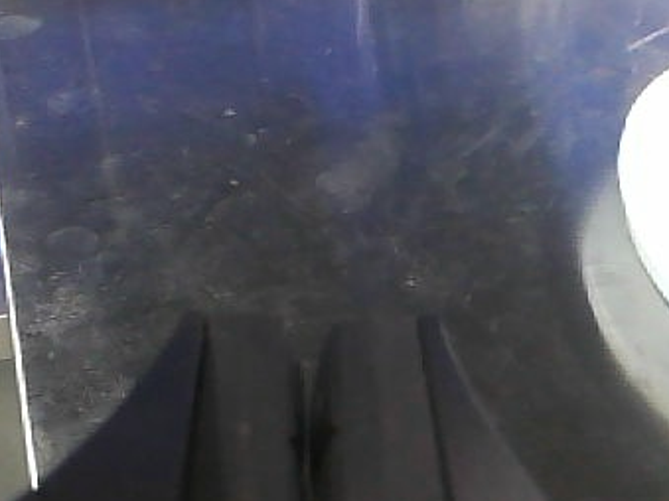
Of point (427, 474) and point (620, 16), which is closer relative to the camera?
point (427, 474)

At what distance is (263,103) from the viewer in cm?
39.5

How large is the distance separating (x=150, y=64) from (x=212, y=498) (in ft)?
1.119

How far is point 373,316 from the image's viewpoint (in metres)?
0.329

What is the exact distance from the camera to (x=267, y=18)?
43.3 cm

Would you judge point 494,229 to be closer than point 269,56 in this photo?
Yes

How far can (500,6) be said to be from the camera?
0.454m

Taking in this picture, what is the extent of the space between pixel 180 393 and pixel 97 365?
218 mm

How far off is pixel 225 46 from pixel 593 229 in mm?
171

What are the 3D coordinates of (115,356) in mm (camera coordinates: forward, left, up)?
(309, 69, -33)

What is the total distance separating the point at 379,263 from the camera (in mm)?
344

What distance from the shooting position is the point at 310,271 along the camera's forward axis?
1.114 feet

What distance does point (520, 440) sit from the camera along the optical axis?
0.997 feet

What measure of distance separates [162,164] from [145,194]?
17 mm

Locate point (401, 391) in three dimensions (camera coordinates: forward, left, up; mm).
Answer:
(99, -7, -14)

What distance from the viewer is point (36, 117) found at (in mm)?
377

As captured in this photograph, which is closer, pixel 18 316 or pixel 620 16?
pixel 18 316

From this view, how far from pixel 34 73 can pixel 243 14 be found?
97 millimetres

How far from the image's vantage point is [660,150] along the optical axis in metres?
0.380

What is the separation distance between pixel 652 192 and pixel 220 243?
15.8 cm

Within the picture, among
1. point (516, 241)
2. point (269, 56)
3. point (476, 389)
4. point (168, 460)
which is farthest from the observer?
point (269, 56)

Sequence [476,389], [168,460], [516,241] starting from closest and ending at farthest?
[168,460] < [476,389] < [516,241]

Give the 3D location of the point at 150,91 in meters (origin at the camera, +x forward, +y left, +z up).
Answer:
(0.393, 0.075, 0.065)
